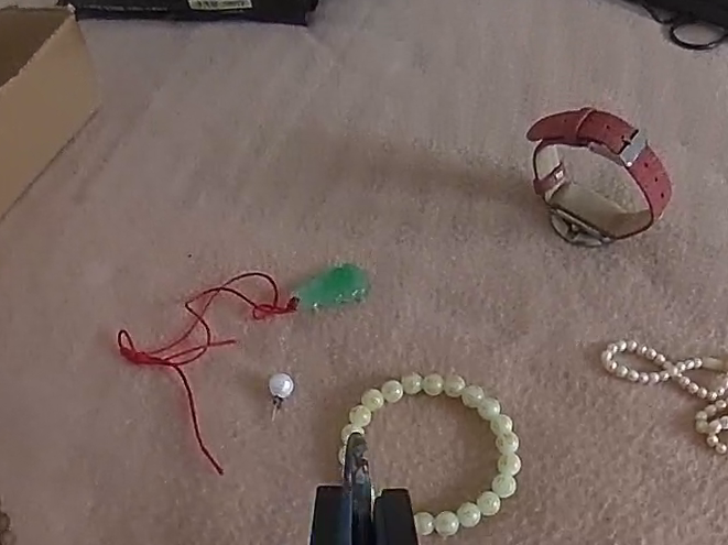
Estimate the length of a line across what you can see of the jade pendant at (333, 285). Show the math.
Actual span: about 3.0 cm
Edge pixels: (294, 295), (368, 278)
Span in the image = sqrt((368 - 294)^2 + (295 - 278)^2) = 76 px
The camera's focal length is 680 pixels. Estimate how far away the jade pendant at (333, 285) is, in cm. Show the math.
Depth = focal length * actual span / span in the image = 680 * 3.0 / 76 = 26.8 cm
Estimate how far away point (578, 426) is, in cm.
22.6
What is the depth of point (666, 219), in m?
0.279
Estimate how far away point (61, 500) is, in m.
0.228
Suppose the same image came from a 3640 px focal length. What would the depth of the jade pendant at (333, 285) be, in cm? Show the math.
Depth = focal length * actual span / span in the image = 3640 * 3.0 / 76 = 143.7 cm
